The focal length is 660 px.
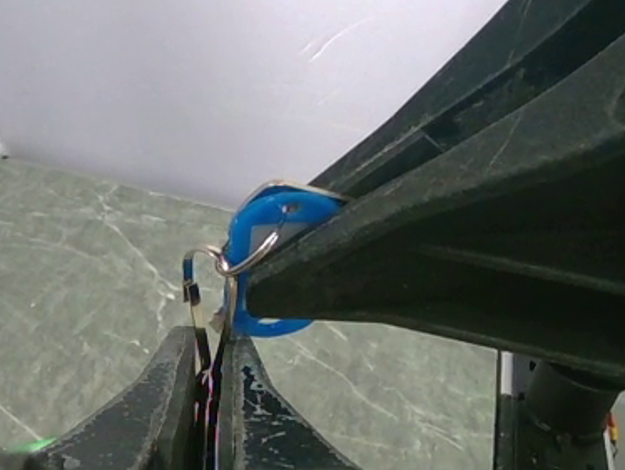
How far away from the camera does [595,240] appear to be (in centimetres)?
11.9

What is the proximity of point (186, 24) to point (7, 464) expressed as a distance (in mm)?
804

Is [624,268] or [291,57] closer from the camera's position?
[624,268]

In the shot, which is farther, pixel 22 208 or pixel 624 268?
pixel 22 208

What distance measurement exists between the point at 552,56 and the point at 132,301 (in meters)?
0.57

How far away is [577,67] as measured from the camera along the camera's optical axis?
0.11m

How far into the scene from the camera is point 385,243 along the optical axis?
119 mm

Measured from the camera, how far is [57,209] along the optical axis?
76.3 centimetres

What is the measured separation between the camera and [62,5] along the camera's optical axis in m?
0.81

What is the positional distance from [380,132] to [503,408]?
498mm

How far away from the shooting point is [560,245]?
0.390 ft

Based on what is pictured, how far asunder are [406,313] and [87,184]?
0.76 metres

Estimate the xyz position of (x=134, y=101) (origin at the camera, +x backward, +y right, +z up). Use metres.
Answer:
(-0.843, -0.232, 0.174)

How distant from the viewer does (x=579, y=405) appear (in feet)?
1.70

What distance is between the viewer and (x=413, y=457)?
1.665ft

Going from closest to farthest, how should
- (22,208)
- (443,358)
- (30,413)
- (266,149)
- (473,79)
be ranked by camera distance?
1. (473,79)
2. (30,413)
3. (443,358)
4. (22,208)
5. (266,149)

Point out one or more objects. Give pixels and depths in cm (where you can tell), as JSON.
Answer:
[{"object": "blue key", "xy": [264, 221], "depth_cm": 12.2}, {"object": "keyring", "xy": [241, 263]}]

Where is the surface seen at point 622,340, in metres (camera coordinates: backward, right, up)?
(-0.131, 0.059, -0.020)
